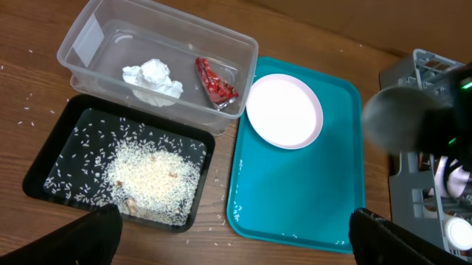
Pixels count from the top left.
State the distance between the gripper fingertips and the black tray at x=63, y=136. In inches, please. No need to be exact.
17
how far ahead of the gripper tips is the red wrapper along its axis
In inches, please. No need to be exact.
17
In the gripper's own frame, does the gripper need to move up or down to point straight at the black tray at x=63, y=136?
down
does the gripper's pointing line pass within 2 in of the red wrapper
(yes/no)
no
